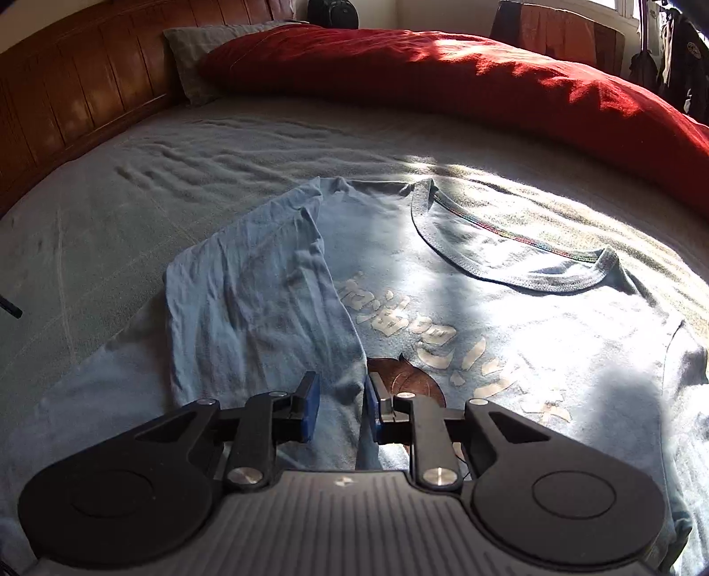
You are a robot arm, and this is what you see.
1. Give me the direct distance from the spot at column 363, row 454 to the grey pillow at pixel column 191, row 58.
That's roughly 1.290 metres.
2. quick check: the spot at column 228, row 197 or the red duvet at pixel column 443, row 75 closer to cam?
The nearer one is the spot at column 228, row 197.
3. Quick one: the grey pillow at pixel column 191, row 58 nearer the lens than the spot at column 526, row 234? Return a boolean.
false
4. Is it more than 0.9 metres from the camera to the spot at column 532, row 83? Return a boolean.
false
